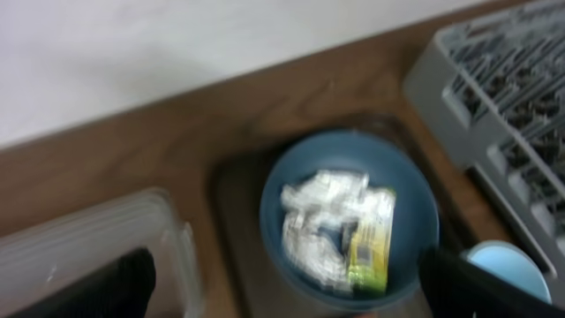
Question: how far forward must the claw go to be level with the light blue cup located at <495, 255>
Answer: 140 millimeters from the fingertips.

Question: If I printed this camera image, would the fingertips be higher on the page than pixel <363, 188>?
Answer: No.

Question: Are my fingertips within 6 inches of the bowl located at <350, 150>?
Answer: No

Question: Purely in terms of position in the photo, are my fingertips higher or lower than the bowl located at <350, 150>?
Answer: In the photo, the fingertips appear lower than the bowl located at <350, 150>.

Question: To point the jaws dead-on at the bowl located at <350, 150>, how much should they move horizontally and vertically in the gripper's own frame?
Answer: In the gripper's own frame, pointing the fingers straight at the bowl located at <350, 150> calls for a shift of 84 millimeters to the right and 82 millimeters down.

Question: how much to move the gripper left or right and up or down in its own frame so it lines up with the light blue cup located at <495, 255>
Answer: Move the gripper 209 millimeters to the right and 137 millimeters down.

